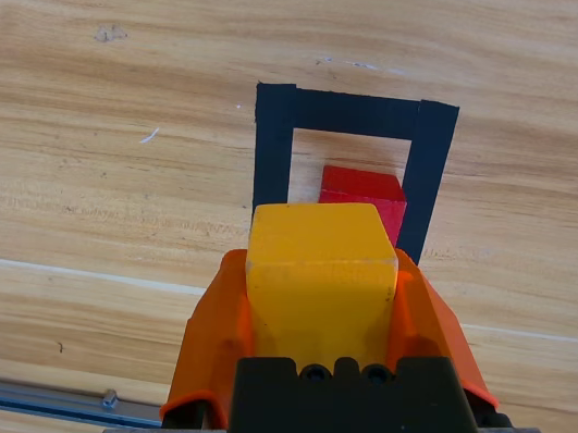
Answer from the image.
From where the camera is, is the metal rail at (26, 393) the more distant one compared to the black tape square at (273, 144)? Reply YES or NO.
YES.
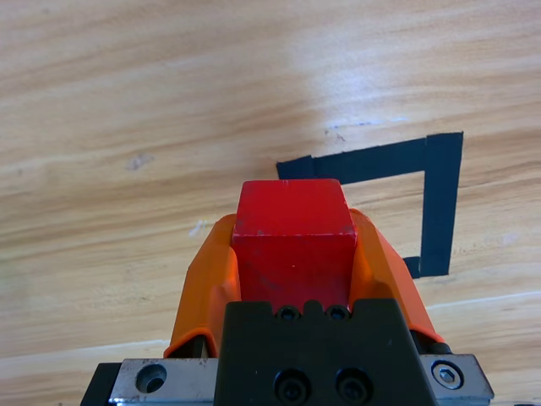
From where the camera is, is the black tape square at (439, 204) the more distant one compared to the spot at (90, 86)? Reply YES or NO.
YES.
